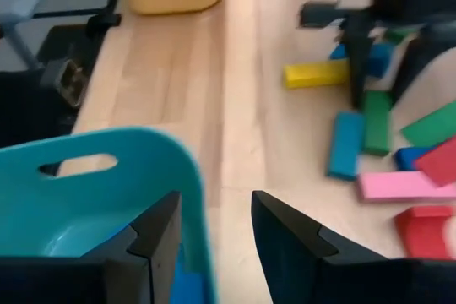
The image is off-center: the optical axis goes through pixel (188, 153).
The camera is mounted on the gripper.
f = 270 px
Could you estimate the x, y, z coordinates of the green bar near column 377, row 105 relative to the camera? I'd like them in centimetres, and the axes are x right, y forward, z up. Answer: [19.4, 28.1, 5.0]
